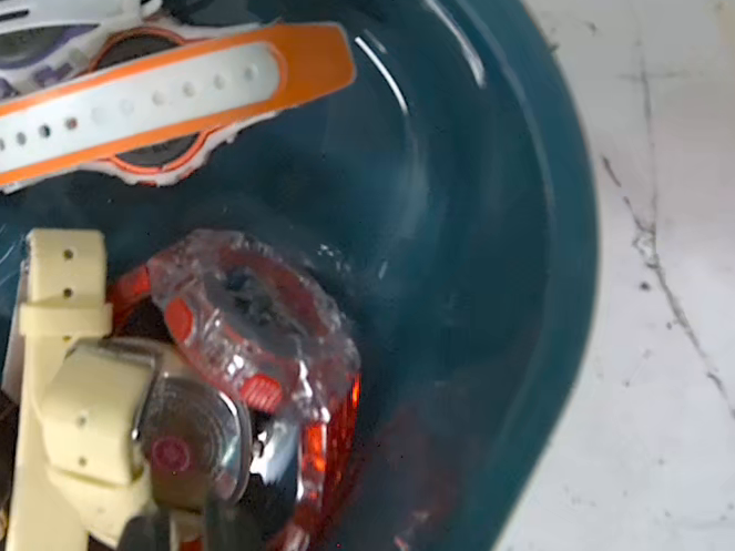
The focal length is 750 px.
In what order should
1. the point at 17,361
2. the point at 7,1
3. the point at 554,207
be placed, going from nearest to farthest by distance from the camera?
1. the point at 554,207
2. the point at 7,1
3. the point at 17,361

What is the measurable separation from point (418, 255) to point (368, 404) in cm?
2.9

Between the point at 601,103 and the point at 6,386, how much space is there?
0.13 m

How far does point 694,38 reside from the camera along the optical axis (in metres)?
0.15

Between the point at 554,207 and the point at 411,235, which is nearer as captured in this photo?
the point at 554,207

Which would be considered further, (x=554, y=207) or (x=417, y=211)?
(x=417, y=211)

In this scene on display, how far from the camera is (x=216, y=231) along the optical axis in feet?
0.49

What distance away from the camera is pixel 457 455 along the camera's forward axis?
0.12 meters

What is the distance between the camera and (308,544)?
0.15 metres

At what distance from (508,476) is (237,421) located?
0.05 m

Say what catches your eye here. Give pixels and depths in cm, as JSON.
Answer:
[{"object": "orange-and-white watch", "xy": [159, 102], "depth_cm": 12.1}, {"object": "red translucent watch", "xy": [256, 332], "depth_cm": 13.3}, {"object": "cream watch", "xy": [77, 432], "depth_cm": 11.1}]

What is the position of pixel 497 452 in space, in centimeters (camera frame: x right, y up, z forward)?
(1.5, -2.0, 10.6)

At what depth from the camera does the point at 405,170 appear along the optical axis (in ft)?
0.51

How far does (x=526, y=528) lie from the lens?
18.5 cm

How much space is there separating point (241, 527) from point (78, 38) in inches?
3.32

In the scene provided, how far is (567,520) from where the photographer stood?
18.4 centimetres

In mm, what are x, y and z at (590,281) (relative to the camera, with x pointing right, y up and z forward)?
(25, 0, 100)

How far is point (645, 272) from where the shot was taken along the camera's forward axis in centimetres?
16.8
